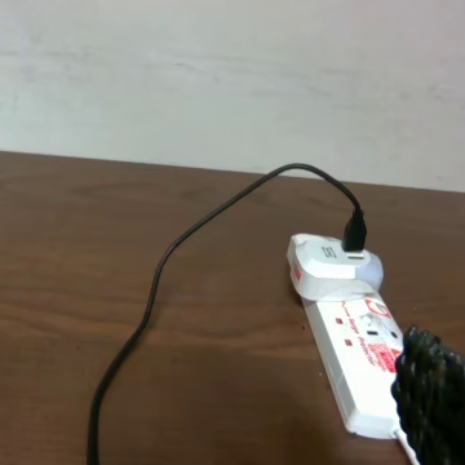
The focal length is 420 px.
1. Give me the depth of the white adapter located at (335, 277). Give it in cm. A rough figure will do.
approximately 32 cm
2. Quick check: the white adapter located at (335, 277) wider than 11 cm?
no
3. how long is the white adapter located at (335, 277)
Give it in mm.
approximately 154 mm
